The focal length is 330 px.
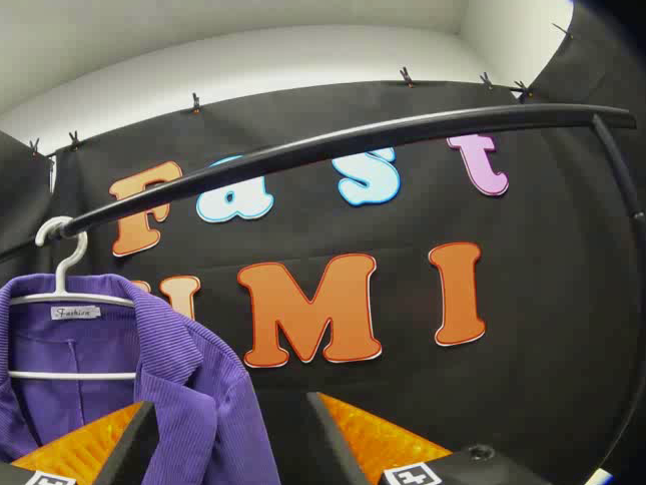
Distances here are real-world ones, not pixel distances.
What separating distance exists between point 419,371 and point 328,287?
376mm

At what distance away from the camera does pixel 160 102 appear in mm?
1306

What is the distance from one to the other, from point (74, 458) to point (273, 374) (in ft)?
2.658

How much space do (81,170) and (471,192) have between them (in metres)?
1.387

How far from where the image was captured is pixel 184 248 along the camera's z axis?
2.872ft

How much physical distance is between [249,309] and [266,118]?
0.700m

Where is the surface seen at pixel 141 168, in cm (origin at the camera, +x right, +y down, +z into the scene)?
(-60.7, -30.6, 95.7)

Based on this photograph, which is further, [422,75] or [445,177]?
[422,75]

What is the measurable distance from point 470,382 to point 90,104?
2.272 m

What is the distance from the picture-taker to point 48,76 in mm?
1263

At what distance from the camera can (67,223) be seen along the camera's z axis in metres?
0.249

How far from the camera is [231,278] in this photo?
2.796ft

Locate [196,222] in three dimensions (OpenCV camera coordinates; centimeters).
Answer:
(-36.9, -6.9, 89.4)

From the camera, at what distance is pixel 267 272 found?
0.852 m

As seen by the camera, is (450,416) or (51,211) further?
(51,211)

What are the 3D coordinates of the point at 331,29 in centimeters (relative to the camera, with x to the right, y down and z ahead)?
(18.3, -144.9, 155.9)

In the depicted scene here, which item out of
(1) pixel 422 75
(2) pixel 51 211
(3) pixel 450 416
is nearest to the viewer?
(3) pixel 450 416

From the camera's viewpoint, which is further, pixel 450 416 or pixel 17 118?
pixel 17 118

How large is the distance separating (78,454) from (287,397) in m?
0.827

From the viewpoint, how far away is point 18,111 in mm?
1374

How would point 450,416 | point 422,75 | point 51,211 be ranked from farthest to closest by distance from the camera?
point 422,75, point 51,211, point 450,416

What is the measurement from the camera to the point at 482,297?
843 mm

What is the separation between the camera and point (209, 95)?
3.801 feet
